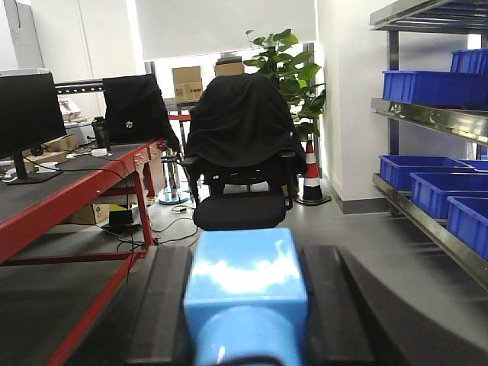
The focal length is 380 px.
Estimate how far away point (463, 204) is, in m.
1.583
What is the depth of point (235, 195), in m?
2.162
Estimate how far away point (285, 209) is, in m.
1.889
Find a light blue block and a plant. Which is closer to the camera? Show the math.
Light blue block: at (245, 290), depth ≈ 8.4 cm
Plant: at (286, 64), depth ≈ 306.8 cm
Depths: 8.4 < 306.8
Closer: light blue block
